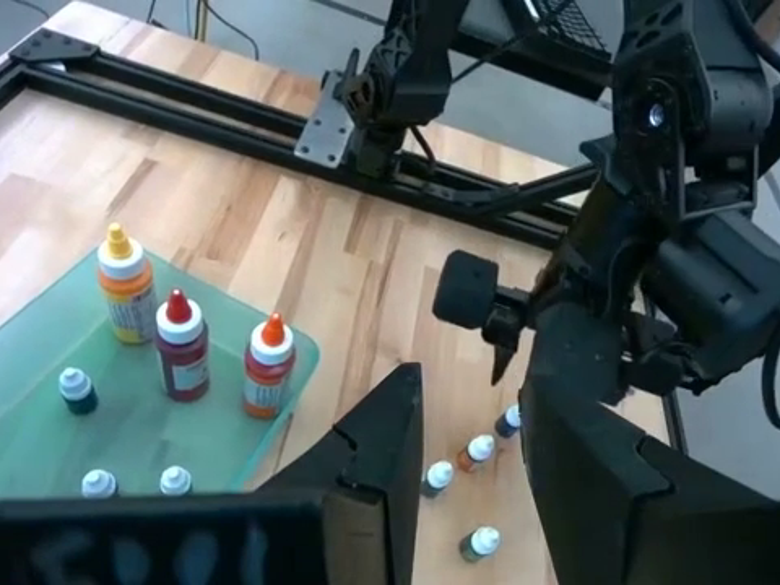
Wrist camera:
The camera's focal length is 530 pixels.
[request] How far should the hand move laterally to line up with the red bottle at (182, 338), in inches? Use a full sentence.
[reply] Lining my fingers up with the red bottle at (182, 338) takes a sideways move of 6.7 in to the left.
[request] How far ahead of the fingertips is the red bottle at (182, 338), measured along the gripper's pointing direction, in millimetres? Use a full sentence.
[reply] Ignoring sideways offset, the red bottle at (182, 338) is ahead of the fingertips along the approach axis by 212 mm.
